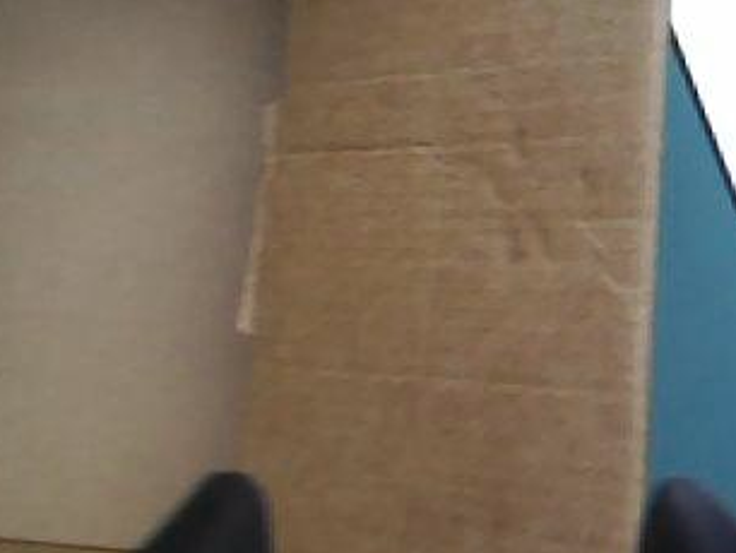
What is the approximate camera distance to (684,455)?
332 mm

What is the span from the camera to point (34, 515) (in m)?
0.321

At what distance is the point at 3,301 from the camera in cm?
33.0

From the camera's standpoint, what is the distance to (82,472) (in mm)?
323

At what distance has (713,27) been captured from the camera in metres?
0.478

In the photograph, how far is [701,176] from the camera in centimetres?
34.2
